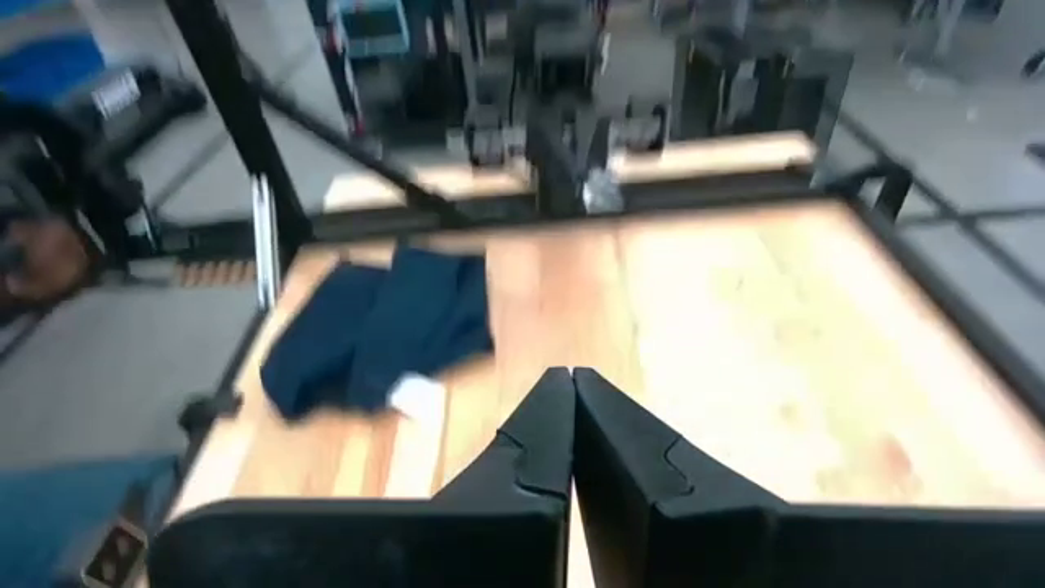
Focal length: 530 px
At the same range, which of the cloth at (389, 324) or the small white tag at (418, 392) would return more points to a depth camera?
The cloth.
Is it false that the small white tag at (418, 392) is bigger than the cloth at (389, 324) in real life?
Yes.
